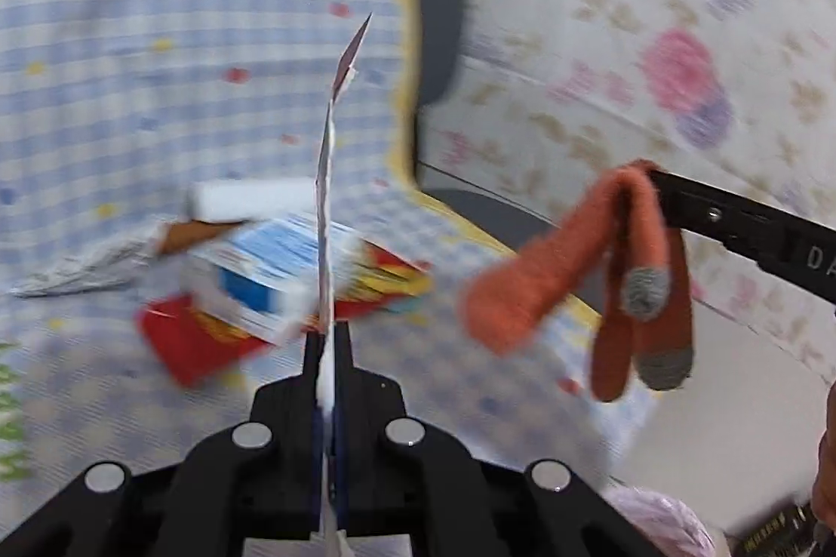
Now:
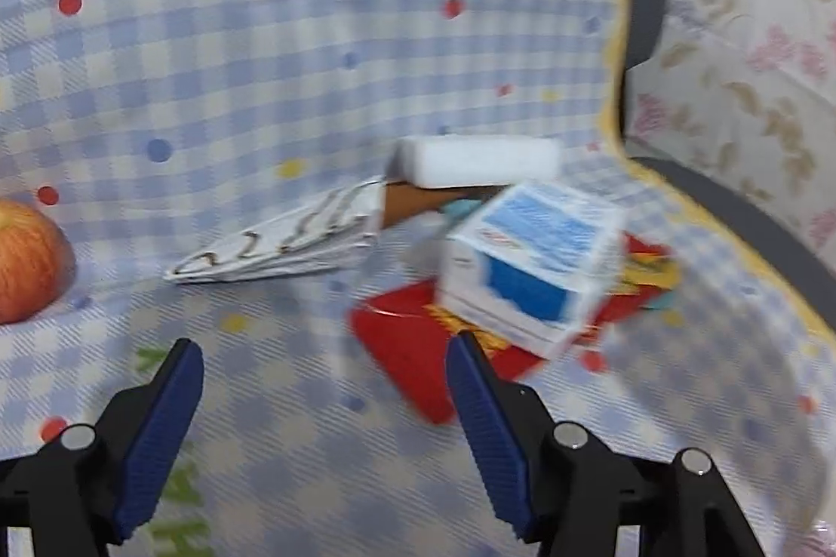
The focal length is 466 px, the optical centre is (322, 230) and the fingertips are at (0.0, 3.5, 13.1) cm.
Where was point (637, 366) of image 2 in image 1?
[368, 352]
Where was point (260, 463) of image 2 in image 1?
[65, 412]
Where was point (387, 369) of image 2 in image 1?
[158, 352]
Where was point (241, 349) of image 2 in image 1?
[59, 340]
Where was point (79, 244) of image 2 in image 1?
out of view
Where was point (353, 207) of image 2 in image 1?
[140, 237]
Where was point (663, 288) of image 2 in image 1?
[409, 294]
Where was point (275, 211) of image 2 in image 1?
[94, 243]
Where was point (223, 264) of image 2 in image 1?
[50, 282]
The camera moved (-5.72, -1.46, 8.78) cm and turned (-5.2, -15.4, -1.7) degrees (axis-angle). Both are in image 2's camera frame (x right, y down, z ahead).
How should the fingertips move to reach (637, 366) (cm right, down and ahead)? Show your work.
In image 1: (368, 352)
Lens distortion: too large to triangulate
Estimated depth ≈ 19.2 cm
Right of the camera ≈ 16.2 cm
Down from the camera ≈ 7.0 cm
From the fingertips = (right, down, depth) - fingertips = (16.2, 7.0, 19.2) - (0.0, 3.5, 13.1) = (16.2, 3.5, 6.1) cm
Between the fingers? no
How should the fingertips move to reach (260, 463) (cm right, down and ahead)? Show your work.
In image 1: (65, 412)
Lens distortion: too large to triangulate
Estimated depth ≈ 16.3 cm
Right of the camera ≈ -2.4 cm
Down from the camera ≈ 9.0 cm
From the fingertips = (right, down, depth) - fingertips = (-2.4, 9.0, 16.3) - (0.0, 3.5, 13.1) = (-2.4, 5.5, 3.2) cm
Between the fingers? no
